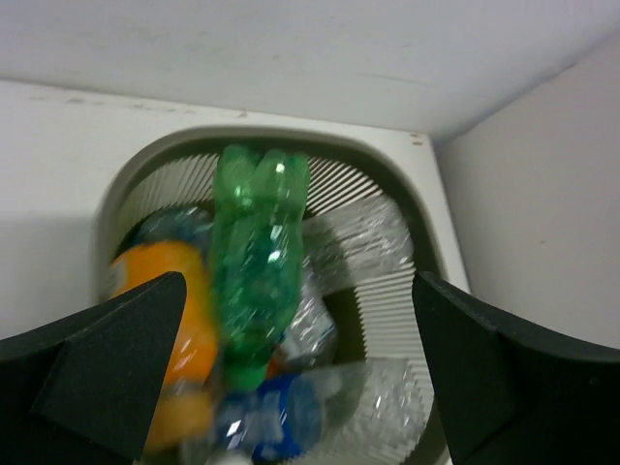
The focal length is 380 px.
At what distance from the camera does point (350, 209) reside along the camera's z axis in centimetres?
34.7

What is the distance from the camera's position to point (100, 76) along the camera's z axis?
466mm

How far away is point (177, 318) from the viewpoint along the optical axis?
0.464 feet

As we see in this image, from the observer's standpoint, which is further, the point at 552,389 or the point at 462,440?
the point at 462,440

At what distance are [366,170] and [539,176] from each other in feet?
1.732

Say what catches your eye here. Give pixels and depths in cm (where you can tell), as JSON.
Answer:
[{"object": "bin", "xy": [417, 193]}, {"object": "blue-labelled bottle", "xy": [280, 422]}, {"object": "green bottle", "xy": [254, 292], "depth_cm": 21.7}, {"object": "orange bottle", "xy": [197, 334]}]

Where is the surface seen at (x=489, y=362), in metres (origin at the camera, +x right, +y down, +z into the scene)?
(0.040, 0.029, 0.083)

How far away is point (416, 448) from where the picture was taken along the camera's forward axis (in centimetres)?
28.2

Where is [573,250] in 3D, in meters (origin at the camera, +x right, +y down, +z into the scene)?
(0.459, 0.027, 0.650)

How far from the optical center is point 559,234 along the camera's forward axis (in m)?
0.669

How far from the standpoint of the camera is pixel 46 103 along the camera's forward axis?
462 millimetres

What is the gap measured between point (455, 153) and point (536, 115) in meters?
0.190

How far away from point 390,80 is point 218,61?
27.4cm

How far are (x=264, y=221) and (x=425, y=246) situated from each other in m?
0.149

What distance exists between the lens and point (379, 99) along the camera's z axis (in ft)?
2.124

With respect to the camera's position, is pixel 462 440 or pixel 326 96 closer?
pixel 462 440

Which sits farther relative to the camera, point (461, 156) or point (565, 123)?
point (461, 156)

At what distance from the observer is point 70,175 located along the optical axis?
455mm
